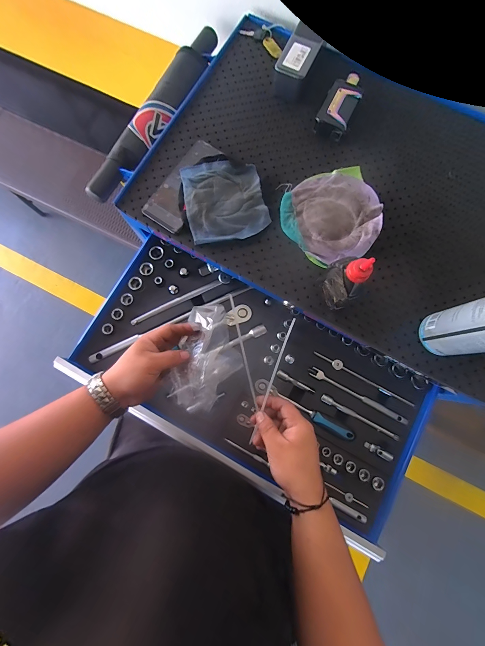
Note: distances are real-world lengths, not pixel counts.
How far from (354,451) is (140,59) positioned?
162.7 cm

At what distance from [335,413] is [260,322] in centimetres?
20.8

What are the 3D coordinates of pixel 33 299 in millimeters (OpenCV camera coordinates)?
(-1151, -131, 1507)

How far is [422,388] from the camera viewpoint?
18.83 inches

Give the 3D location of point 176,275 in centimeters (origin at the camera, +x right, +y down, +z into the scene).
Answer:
(-12.5, -9.0, 52.2)

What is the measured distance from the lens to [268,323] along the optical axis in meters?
0.51

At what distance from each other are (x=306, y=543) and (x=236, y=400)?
0.21m

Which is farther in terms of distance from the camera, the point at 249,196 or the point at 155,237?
the point at 155,237

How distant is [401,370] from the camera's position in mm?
484

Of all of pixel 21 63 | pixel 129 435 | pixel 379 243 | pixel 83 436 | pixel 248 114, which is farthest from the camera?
pixel 21 63

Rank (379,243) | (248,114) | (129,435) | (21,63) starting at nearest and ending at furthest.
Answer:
(379,243) < (248,114) < (129,435) < (21,63)

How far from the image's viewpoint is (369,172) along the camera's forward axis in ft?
1.53

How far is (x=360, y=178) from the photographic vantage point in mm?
457

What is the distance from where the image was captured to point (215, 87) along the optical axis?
1.632 ft

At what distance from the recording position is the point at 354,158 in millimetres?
472

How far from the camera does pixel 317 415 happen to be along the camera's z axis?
481mm

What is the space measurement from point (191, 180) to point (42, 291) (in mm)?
1493

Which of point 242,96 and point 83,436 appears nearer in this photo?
point 83,436

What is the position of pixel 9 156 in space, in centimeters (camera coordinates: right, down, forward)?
(-95.2, -68.0, 111.9)

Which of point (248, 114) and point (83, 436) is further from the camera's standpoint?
point (248, 114)

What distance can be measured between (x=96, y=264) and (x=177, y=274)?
1217 millimetres

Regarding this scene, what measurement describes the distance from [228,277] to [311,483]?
0.35 meters

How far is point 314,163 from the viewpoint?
1.555 feet
